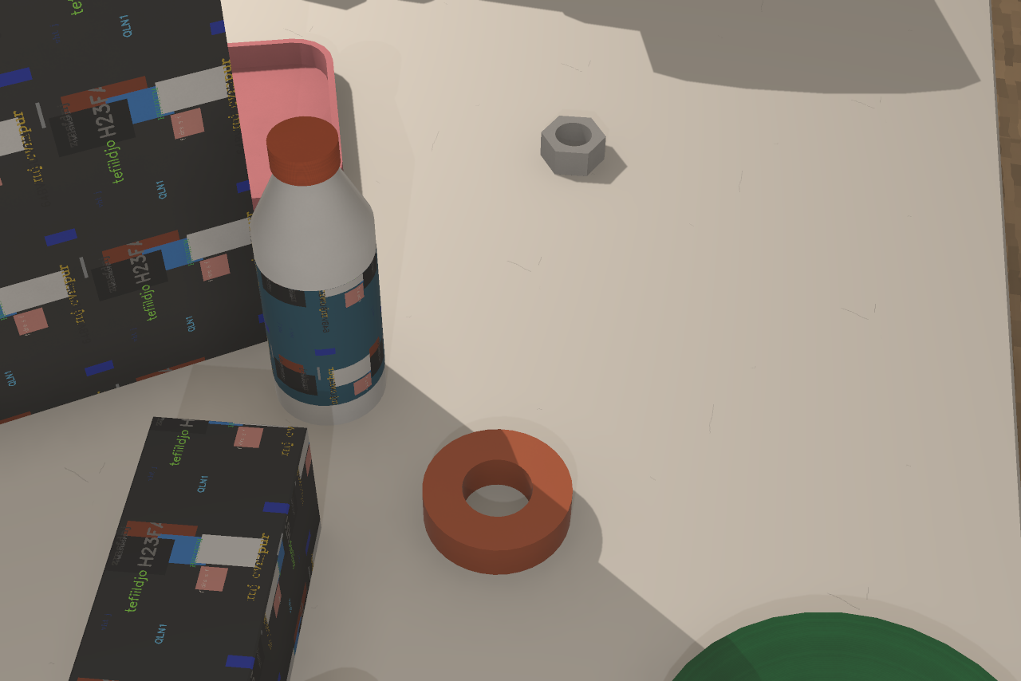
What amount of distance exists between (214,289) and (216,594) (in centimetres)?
19.2

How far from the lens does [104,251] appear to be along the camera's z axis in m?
0.655

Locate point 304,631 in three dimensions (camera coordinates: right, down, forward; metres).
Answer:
(-0.089, 0.125, 0.627)

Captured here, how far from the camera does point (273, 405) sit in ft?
2.337

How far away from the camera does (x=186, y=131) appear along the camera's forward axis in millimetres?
629

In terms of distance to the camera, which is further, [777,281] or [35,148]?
[777,281]

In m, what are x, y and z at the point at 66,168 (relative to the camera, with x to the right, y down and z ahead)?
(-0.188, -0.073, 0.616)

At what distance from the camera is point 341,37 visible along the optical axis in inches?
36.08

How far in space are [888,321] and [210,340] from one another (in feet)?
1.139

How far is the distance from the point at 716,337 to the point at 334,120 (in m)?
0.255

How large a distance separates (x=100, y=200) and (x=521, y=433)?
0.216 metres

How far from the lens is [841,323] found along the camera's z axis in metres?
0.755

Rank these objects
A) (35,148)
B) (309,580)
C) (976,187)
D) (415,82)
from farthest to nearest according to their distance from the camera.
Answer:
(415,82) → (976,187) → (309,580) → (35,148)

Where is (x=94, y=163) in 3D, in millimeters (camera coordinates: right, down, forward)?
(-177, -76, 620)

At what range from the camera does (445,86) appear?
884mm

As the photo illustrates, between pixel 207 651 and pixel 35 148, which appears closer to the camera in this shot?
pixel 207 651

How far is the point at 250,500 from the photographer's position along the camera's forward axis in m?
0.583

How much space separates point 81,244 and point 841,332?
1.239 ft

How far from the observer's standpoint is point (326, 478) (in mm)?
683

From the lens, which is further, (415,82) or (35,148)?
(415,82)

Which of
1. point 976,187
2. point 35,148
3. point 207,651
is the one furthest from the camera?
point 976,187

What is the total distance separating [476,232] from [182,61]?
0.234 metres

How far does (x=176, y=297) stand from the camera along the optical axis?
2.273 feet
